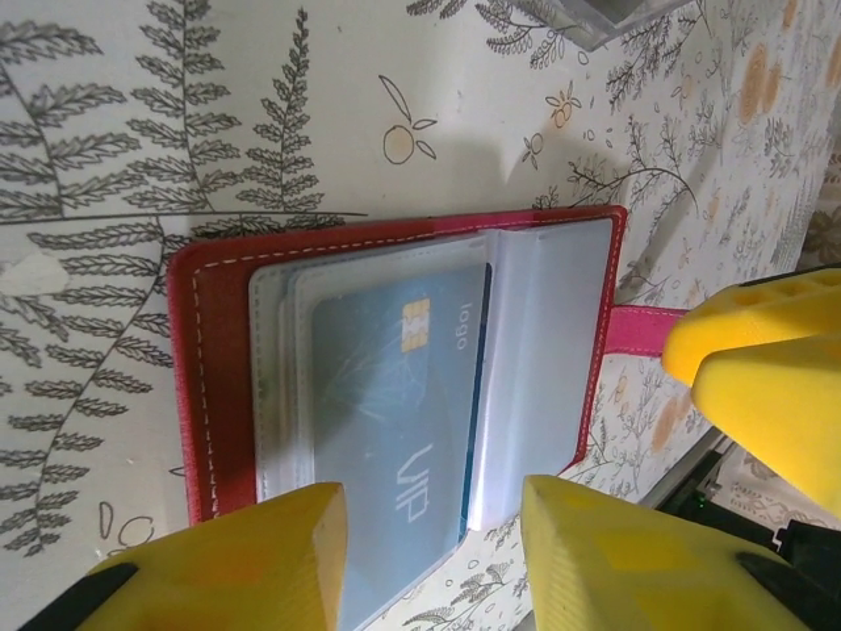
<question>In the wrist camera image, what side-to-side and up-down translation aligns the tool tip with the credit cards located at (394, 395)?</question>
<answer>Left by 0.8 cm, then up by 0.8 cm</answer>
<question>Along the tool's pointing axis, how far past the tip is the credit cards located at (394, 395)?
(A) 3.5 cm (B) 2.4 cm</question>
<answer>(B) 2.4 cm</answer>
